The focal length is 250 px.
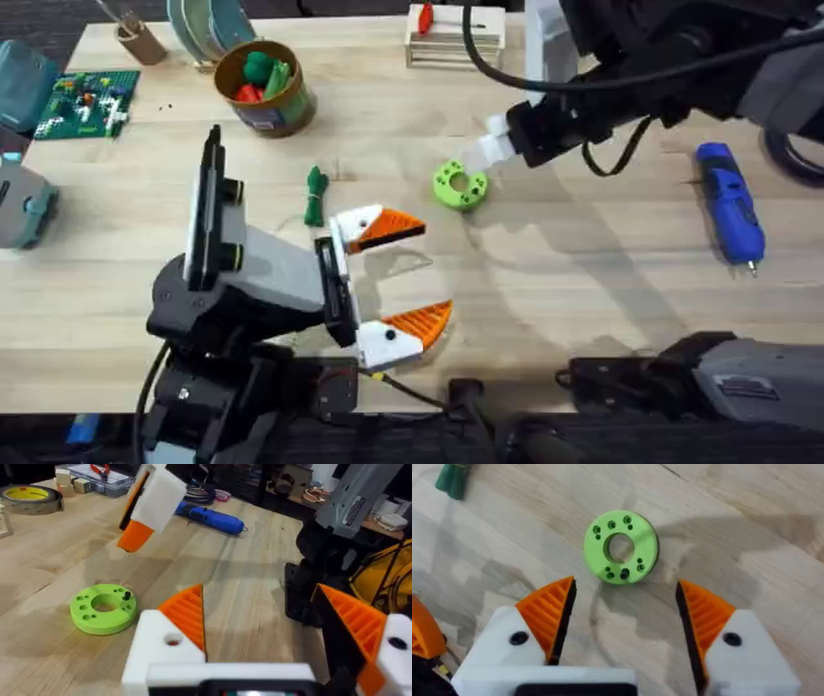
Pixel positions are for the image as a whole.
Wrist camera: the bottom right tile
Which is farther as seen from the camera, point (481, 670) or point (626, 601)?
point (626, 601)

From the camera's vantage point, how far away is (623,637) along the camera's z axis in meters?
0.33

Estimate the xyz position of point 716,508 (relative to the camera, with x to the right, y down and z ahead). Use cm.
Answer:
(11.1, -8.1, 27.5)

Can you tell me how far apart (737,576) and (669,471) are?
144mm

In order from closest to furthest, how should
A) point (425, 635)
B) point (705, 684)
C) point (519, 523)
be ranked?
1. point (705, 684)
2. point (425, 635)
3. point (519, 523)

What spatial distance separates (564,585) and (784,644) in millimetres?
262

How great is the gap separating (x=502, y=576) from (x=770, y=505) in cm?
34.9

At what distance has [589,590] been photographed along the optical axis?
0.33 meters

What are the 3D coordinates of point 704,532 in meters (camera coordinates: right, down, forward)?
(0.099, -0.055, 0.282)

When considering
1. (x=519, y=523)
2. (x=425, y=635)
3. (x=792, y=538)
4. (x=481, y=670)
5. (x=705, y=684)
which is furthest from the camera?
(x=519, y=523)

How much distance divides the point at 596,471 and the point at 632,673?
0.25m

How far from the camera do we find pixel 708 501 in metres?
0.28

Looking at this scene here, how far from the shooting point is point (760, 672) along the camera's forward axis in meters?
0.13

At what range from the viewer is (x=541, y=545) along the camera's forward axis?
32.8cm

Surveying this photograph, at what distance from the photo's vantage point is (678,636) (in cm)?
31.1

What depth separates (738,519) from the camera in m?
0.27

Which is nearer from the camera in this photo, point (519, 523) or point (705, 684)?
point (705, 684)

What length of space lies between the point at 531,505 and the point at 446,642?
264mm

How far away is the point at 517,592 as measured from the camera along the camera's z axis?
1.145ft

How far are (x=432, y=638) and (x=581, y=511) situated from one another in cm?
20.1

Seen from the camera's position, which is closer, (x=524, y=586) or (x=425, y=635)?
(x=425, y=635)

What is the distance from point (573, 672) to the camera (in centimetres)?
11.4

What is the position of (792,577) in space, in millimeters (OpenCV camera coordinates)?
(192, -3, 271)
